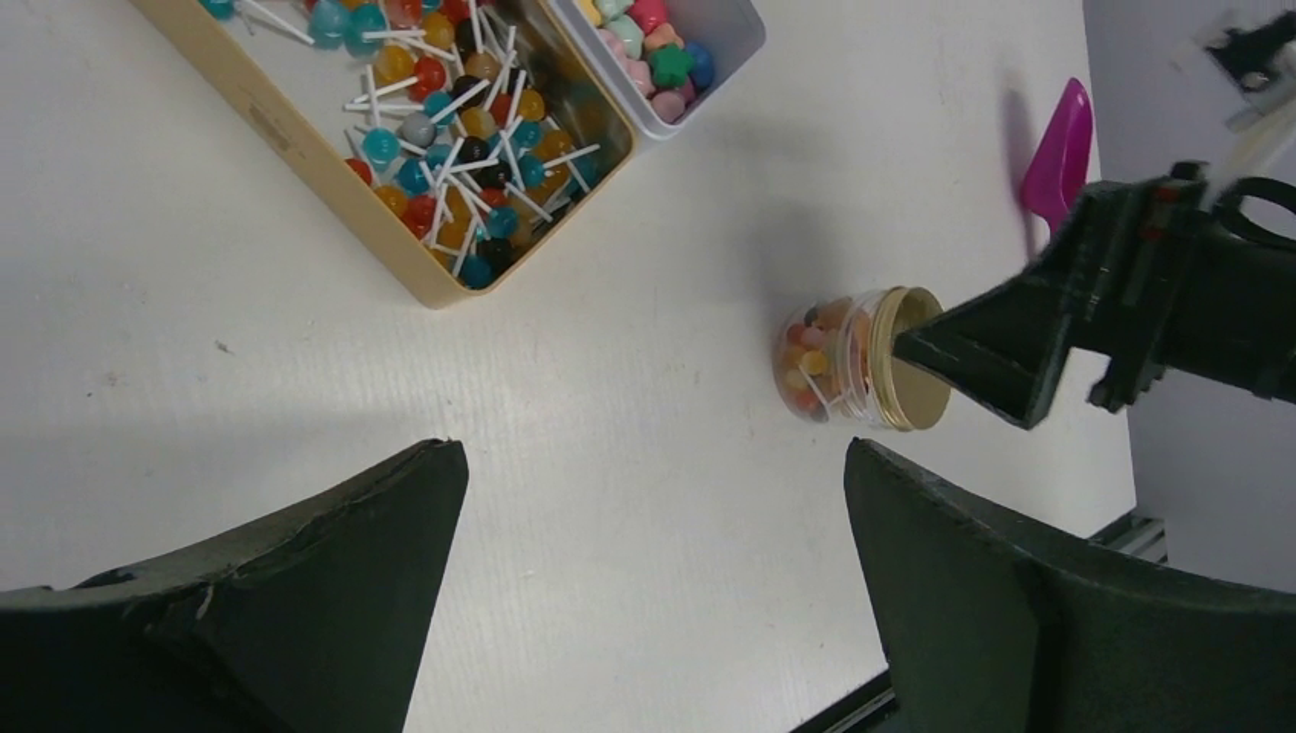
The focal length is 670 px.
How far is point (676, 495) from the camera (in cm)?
36.4
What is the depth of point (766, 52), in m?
0.418
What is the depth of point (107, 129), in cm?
23.2
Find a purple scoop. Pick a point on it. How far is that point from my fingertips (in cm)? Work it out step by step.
Where the fingertips would meet: at (651, 455), depth ~ 14.9 cm
Purple scoop: at (1059, 164), depth ~ 55.7 cm
Ahead = object depth - fingertip depth = 55.7 - 14.9 = 40.8 cm
Right of the fingertips ~ 34.2 cm
Down from the fingertips ~ -19.6 cm
Distance = sqrt(ahead**2 + right**2 + down**2) = sqrt(40.8**2 + 34.2**2 + (-19.6)**2) = 56.7 cm
